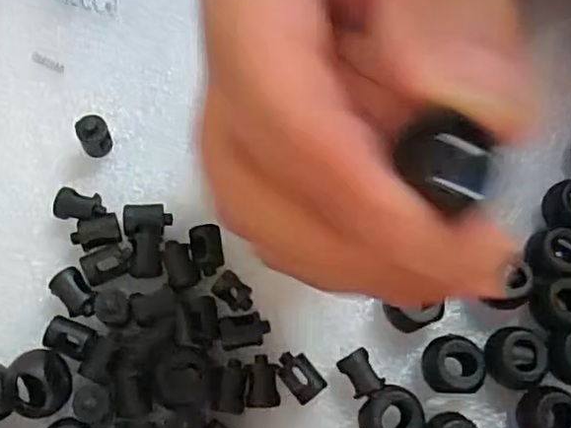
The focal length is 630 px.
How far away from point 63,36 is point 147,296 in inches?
3.90

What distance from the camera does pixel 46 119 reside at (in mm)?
207

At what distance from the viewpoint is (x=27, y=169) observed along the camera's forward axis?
20.1 cm

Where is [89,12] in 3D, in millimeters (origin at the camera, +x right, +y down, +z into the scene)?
(-70, -72, 221)

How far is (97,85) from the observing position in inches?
8.39

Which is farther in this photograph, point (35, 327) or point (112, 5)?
point (112, 5)

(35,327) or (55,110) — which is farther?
(55,110)

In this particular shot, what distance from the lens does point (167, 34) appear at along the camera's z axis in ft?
0.73

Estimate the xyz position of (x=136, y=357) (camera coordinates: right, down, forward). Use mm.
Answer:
(-42, 41, 177)

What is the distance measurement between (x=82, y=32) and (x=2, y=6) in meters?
0.03

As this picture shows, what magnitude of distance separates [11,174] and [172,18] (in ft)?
0.26

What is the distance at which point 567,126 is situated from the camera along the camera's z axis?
22.4 centimetres

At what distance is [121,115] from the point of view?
0.21 metres

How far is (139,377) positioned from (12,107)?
10.1 cm

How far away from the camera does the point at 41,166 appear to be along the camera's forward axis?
0.662ft

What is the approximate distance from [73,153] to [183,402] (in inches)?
3.47

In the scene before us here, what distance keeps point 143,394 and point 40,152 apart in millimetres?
86

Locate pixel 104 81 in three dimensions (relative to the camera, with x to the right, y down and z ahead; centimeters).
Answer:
(-6.2, -4.6, 21.4)

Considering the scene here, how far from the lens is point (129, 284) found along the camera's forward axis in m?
0.19

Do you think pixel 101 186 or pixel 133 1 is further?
pixel 133 1

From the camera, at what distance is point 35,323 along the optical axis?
0.18m
